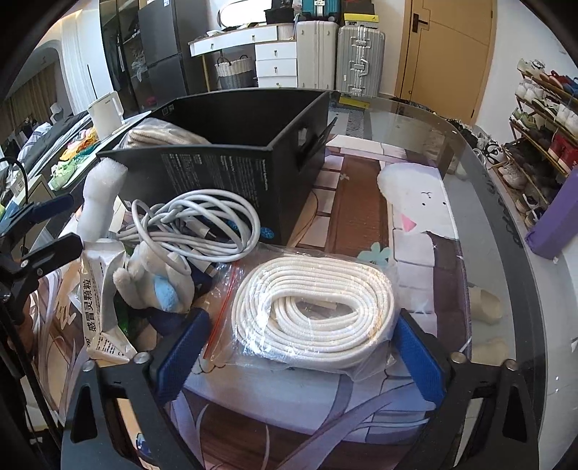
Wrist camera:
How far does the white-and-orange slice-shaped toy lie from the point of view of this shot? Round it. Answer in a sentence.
This photo doesn't show any white-and-orange slice-shaped toy.
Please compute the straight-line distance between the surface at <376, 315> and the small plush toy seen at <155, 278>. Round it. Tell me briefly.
Close to 11 centimeters.
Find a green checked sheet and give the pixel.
The camera can't see the green checked sheet from here.
